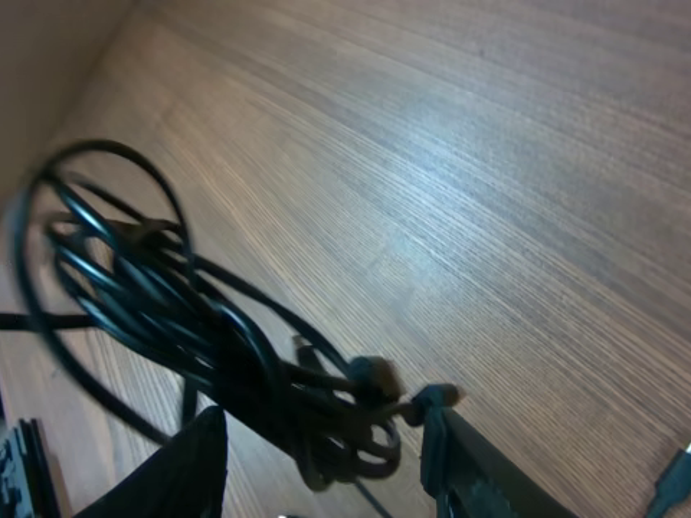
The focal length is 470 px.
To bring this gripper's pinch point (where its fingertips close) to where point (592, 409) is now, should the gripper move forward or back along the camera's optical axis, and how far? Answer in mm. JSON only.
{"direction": "forward", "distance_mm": 159}

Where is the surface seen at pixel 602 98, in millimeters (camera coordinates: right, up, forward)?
(160, 100, 293)

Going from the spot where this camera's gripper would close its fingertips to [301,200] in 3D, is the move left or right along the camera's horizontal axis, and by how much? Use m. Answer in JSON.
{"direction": "left", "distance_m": 0.035}

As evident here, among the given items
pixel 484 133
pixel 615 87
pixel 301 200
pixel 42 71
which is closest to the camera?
pixel 615 87

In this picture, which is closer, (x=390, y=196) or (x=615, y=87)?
(x=615, y=87)

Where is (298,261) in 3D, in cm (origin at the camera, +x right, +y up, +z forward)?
(-3.9, -0.2, 38.8)

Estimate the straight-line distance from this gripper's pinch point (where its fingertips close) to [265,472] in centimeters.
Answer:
29.3

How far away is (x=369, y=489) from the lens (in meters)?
0.306

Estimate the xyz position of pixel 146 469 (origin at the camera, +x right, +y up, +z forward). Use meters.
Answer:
(-0.028, -0.030, 0.065)

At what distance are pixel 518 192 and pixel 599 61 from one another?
0.097 metres

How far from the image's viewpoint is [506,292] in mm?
293

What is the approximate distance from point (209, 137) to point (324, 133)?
158 millimetres

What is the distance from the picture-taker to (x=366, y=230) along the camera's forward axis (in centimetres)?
36.1

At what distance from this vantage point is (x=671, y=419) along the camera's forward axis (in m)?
0.235

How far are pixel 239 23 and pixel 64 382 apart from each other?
46.1 centimetres

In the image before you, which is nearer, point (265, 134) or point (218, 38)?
point (265, 134)

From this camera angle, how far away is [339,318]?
0.353 meters

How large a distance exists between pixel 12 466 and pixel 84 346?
0.145m

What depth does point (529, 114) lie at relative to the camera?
0.315 metres

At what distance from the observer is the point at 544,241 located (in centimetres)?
28.9

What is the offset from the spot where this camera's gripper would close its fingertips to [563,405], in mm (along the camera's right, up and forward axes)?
(124, -46, 166)

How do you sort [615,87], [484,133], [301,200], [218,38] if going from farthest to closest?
[218,38] → [301,200] → [484,133] → [615,87]

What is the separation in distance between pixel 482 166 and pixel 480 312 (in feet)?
0.334

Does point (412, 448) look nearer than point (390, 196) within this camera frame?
Yes

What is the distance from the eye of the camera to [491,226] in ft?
1.014

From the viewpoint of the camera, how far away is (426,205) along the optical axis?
339 mm

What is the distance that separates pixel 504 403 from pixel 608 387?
0.056 metres
